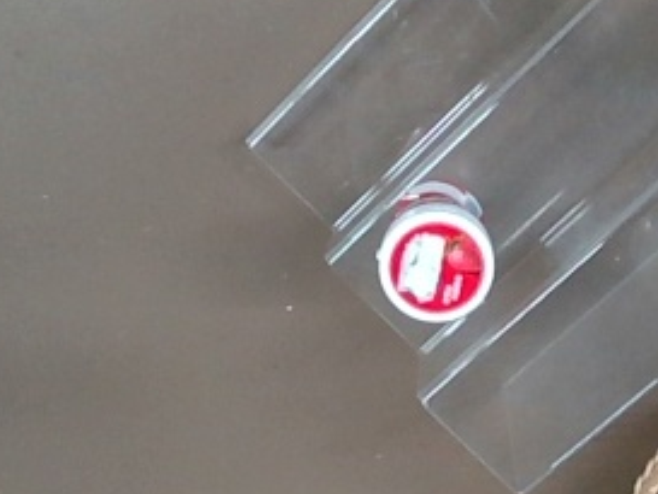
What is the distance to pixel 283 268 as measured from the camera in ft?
1.99

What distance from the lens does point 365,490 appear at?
63.9cm

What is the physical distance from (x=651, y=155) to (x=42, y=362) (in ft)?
1.34

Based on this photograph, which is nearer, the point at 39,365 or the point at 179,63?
the point at 179,63

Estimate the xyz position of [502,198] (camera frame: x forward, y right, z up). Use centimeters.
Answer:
(58.1, 10.6, 3.0)

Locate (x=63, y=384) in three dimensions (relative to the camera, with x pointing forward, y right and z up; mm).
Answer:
(645, -170, -90)

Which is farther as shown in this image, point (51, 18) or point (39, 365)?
point (39, 365)

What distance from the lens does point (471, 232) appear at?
16.13 inches

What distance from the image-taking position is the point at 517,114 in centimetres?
56.6

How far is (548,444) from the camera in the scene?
0.52 m

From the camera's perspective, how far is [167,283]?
61.8 cm

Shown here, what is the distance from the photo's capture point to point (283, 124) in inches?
22.77

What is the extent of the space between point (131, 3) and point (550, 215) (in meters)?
0.28

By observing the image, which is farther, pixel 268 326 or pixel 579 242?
pixel 268 326

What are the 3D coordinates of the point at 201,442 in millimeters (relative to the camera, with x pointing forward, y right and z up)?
(645, -84, -130)

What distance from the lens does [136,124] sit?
0.59m

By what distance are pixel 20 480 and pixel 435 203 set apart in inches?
15.26

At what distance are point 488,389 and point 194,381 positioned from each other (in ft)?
0.65

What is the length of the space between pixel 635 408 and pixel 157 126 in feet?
1.15

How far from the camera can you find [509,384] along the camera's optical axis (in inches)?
21.09

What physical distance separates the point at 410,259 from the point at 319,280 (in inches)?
7.70
